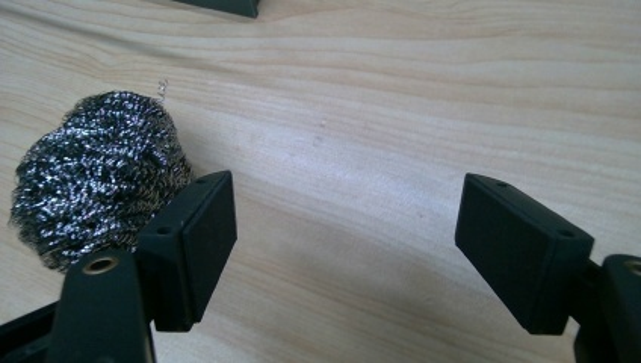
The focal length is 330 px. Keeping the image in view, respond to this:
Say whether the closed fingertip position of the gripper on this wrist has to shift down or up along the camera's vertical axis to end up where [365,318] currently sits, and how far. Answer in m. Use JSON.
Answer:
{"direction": "down", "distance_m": 0.042}

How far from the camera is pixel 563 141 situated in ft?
0.449

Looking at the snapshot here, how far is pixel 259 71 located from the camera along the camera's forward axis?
0.169m

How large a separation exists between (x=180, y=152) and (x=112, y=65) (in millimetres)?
104

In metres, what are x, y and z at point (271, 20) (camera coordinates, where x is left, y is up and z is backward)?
(0.027, 0.090, -0.184)

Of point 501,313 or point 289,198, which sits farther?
point 289,198

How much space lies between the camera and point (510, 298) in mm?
76

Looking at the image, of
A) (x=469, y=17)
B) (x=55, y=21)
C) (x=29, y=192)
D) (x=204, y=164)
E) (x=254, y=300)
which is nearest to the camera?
(x=29, y=192)

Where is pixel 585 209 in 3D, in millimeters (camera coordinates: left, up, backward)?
(-101, -11, -124)

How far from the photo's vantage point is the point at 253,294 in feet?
0.404

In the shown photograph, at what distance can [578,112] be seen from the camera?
0.466 ft

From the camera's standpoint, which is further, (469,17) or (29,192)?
(469,17)

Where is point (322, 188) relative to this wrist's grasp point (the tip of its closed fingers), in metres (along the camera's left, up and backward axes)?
(0.008, 0.004, -0.026)

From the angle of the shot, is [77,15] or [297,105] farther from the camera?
[77,15]

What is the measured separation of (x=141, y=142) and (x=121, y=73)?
0.321 feet

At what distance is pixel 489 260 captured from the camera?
8.4 centimetres

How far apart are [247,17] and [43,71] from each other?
120mm

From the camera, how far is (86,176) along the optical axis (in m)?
0.098

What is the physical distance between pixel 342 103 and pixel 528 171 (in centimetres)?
8.4

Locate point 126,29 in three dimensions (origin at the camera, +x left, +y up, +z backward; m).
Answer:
(0.115, 0.090, -0.193)

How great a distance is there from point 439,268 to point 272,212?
0.068m

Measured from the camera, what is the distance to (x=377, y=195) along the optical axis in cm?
13.5

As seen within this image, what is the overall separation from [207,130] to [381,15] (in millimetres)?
111

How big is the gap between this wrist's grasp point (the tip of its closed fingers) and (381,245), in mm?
27

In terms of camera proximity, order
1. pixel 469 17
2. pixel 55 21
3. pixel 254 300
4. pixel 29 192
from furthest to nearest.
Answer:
pixel 55 21
pixel 469 17
pixel 254 300
pixel 29 192

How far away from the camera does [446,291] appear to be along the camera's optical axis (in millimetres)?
117

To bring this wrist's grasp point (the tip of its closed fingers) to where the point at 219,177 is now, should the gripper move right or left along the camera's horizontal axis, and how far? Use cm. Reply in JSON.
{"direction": "left", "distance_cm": 3.7}
